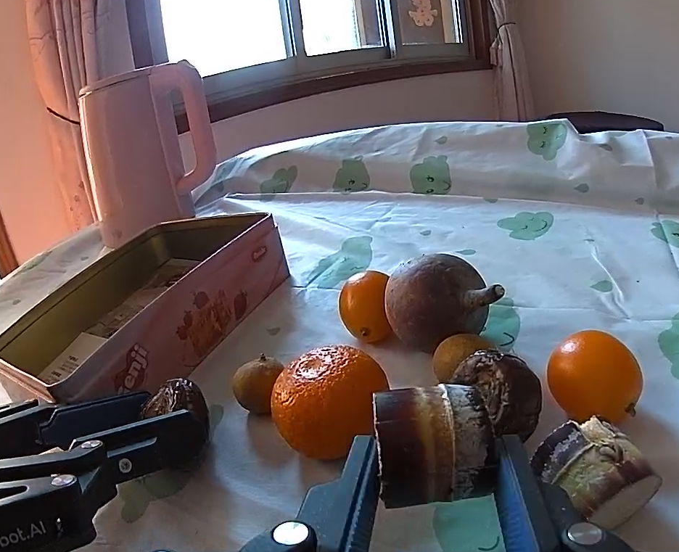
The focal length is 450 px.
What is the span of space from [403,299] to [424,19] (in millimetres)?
2215

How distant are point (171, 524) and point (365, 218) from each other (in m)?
0.304

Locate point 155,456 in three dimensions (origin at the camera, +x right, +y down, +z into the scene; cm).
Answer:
(-6.7, 5.9, 13.7)

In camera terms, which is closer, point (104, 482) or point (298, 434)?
point (104, 482)

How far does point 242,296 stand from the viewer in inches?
11.02

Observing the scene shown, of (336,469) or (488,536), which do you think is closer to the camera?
(488,536)

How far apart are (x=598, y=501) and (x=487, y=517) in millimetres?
42

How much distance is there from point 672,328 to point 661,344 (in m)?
0.018

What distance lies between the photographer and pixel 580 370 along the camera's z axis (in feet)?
0.465

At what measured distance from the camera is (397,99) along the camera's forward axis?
1769 millimetres

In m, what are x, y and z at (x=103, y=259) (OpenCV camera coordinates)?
(-0.203, -0.020, 0.342)

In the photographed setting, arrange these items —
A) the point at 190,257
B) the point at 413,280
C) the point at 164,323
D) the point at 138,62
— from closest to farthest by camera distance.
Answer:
the point at 413,280
the point at 164,323
the point at 190,257
the point at 138,62

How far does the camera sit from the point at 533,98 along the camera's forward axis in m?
2.280

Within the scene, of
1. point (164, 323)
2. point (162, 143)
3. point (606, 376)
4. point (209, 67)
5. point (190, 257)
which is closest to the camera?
point (606, 376)

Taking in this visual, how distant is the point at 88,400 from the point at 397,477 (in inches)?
5.93

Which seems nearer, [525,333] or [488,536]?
[488,536]

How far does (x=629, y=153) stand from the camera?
1.120ft

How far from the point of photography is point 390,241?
0.339m

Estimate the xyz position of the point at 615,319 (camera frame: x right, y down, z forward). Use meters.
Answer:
(0.141, 0.020, 0.197)

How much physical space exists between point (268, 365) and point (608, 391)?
0.142 meters

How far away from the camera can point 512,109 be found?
2.140 meters

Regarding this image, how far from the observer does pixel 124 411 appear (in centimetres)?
18.1

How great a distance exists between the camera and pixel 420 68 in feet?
5.954
